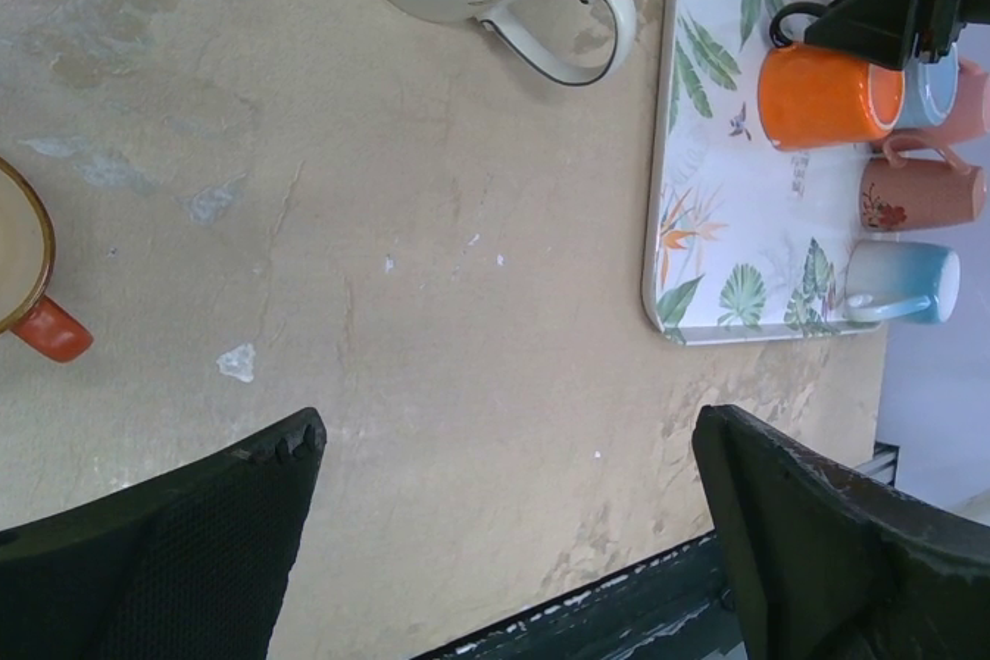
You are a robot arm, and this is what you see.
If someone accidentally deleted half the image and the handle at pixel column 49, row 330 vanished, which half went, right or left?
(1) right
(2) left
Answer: (2) left
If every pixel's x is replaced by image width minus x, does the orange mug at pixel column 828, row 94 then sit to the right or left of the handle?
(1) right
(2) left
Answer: (2) left
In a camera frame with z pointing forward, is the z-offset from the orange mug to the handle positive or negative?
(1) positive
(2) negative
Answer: (2) negative
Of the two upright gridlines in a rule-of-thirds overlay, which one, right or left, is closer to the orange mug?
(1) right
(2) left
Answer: (1) right
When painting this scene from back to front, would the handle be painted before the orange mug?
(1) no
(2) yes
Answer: (1) no
